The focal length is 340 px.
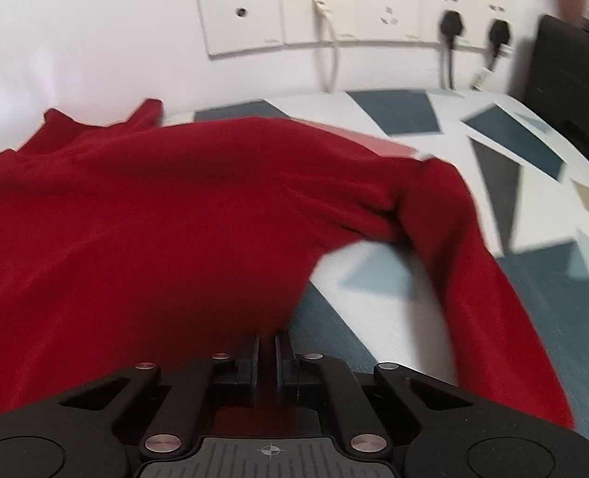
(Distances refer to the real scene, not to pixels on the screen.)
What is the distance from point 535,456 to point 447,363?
120 millimetres

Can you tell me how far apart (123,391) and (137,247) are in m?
0.124

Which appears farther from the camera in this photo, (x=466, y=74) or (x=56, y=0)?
(x=466, y=74)

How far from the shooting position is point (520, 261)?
20.7 cm

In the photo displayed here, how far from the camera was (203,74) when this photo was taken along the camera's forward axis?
1.199 feet

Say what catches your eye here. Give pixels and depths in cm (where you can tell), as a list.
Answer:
- wall (49, 26): 27.2 cm
- table (564, 306): 17.9 cm
- socket panel (353, 11): 34.1 cm
- garment (119, 236)

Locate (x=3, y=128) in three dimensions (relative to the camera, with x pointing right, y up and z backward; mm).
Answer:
(-381, 157, -331)

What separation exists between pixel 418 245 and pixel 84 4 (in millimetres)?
403

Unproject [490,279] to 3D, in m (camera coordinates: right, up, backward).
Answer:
(0.096, -0.018, -0.152)

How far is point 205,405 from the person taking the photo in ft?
0.228

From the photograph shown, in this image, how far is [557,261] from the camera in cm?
20.5

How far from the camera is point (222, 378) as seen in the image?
0.088m

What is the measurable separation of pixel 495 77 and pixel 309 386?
52.6 cm

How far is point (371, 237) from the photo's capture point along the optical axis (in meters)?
0.203

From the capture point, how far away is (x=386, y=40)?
37.0 cm

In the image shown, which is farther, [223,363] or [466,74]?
[466,74]

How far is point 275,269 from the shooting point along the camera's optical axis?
0.175 metres

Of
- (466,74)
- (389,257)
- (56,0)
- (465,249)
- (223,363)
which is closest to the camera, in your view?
(223,363)
